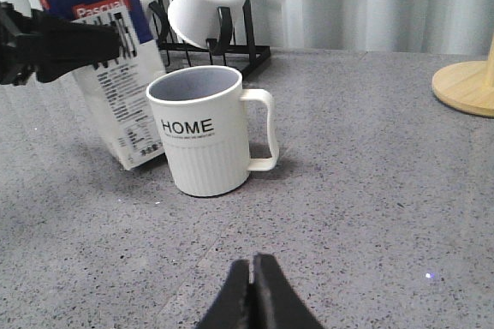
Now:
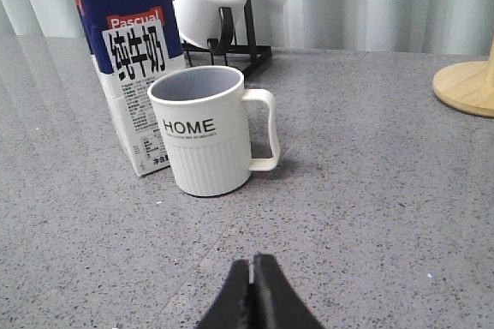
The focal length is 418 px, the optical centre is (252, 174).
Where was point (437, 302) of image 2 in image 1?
[435, 303]
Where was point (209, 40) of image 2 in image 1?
[208, 40]
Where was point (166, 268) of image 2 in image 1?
[164, 268]
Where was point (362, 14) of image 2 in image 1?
[361, 13]
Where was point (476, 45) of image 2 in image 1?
[475, 45]
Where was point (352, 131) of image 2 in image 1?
[351, 131]
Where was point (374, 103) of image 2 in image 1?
[373, 103]
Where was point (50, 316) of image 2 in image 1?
[47, 317]
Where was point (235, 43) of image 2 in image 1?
[233, 43]
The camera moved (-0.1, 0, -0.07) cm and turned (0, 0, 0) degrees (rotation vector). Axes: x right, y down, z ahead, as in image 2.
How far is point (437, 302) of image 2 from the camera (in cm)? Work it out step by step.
Match in image 1: (435, 303)
Lens distortion: small
With the camera's turn undone = (435, 303) rotated by (0, 0, 0) degrees = (435, 303)
Parallax in x = 435 - 437 = -2 px, too small to triangulate
Estimated depth ≈ 25.7 cm
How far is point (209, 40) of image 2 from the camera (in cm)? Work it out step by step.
Match in image 1: (208, 40)
Lens distortion: small
With the camera's turn undone = (208, 40) rotated by (0, 0, 0) degrees = (208, 40)
Parallax in x = 208 - 209 = -1 px, too small to triangulate
Estimated depth ≈ 56.0 cm
